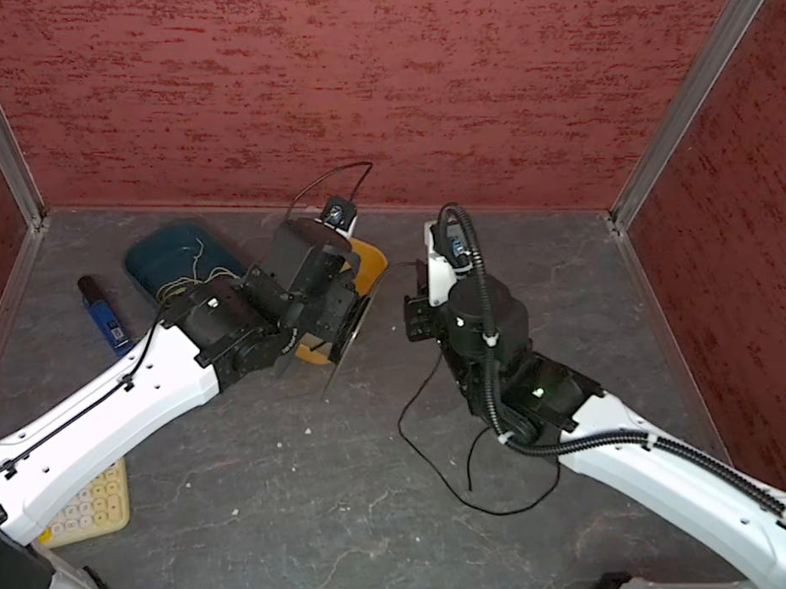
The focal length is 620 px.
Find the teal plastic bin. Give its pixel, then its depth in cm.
(168, 257), 114.9 cm
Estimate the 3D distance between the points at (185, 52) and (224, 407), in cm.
57.1
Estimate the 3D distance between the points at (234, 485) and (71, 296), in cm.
46.8
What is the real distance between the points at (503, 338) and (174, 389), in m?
0.28
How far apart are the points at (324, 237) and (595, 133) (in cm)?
79.8
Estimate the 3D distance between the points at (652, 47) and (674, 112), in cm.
13.3
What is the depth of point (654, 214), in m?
1.17
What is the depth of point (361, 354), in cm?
103.6
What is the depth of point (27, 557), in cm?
43.0
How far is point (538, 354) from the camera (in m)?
0.61
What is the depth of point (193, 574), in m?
0.82
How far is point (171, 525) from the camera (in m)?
0.86
